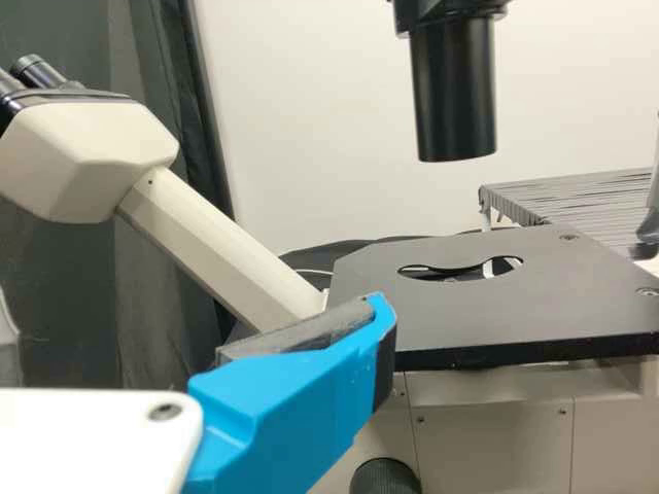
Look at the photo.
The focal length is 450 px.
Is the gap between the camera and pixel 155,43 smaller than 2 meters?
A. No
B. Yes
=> B.
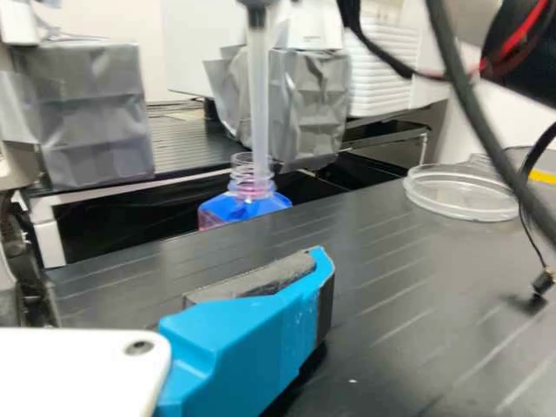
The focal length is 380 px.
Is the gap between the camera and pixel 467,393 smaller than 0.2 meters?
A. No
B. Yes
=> B.
